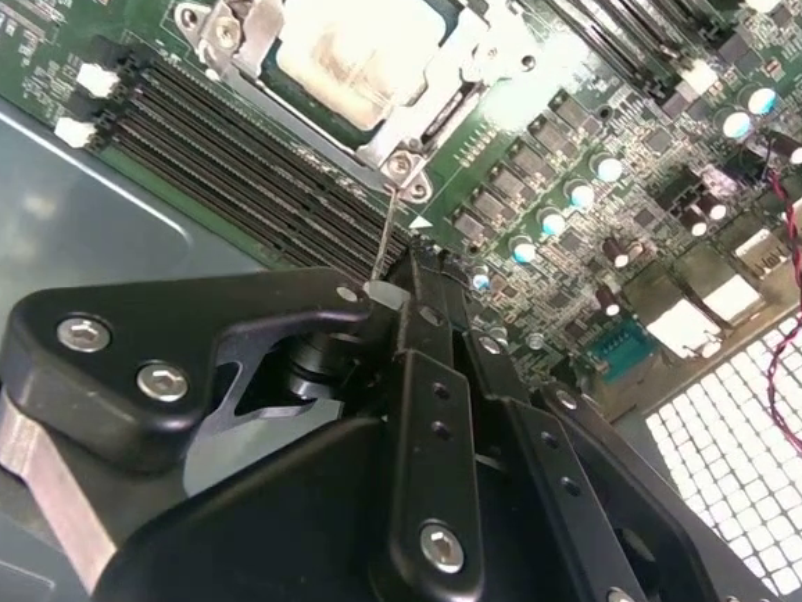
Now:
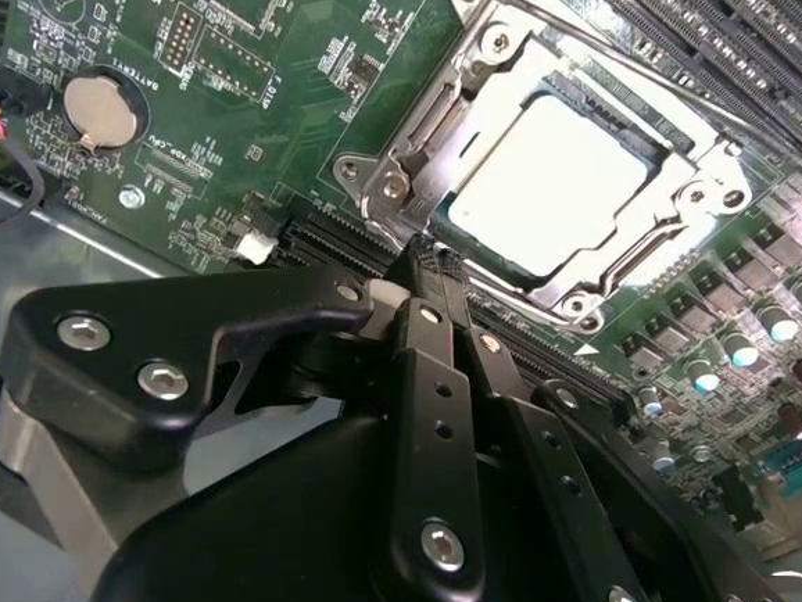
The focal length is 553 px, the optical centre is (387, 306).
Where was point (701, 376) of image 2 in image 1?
[519, 246]
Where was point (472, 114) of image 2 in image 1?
out of view
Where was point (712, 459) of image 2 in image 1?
[546, 349]
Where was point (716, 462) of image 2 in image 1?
[551, 353]
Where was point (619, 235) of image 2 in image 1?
[430, 90]
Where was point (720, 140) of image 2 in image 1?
[508, 2]
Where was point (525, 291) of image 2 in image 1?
[353, 151]
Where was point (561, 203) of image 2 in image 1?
[374, 53]
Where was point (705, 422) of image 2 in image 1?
[536, 306]
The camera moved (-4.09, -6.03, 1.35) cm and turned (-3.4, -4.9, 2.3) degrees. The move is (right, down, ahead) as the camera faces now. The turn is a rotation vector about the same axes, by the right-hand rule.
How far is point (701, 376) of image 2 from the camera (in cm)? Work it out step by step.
In image 1: (519, 246)
Lens distortion: small
With the camera's turn undone = (519, 246) rotated by (3.4, 4.9, -2.3) degrees = (568, 204)
Parallax in y = 204 − 376 = -172 px
Pixels from centre = 204 − 306 = -102 px
Depth = (focal length × move down − pixels from centre × move ahead) / parallax = (553 × (-6.03) − (-102) × 1.35) / (-172) = (-3334.59 − (-137.7)) / (-172) = -3196.89 / (-172) = 18.6 cm
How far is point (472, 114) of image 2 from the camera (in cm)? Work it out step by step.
In image 1: out of view, so can't triangulate
Estimated depth ≈ 14.0 cm
